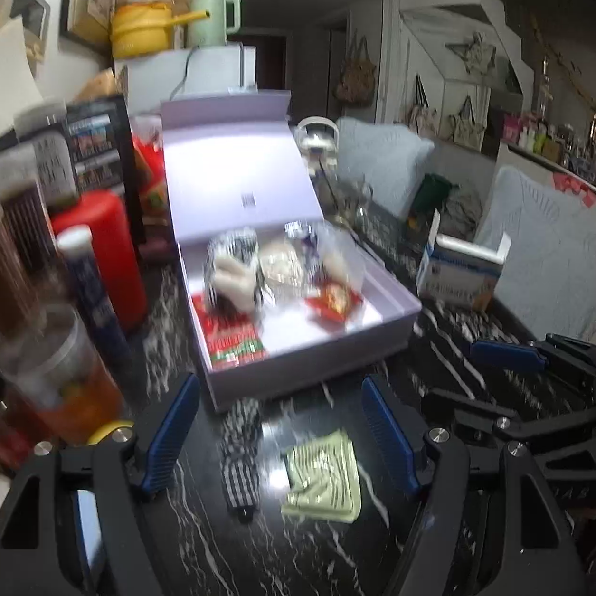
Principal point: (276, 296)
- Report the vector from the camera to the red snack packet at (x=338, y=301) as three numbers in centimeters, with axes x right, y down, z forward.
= (6.8, 0.2, 32.1)
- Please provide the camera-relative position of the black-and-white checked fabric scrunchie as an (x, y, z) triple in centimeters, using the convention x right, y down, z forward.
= (-2.6, 9.2, 21.0)
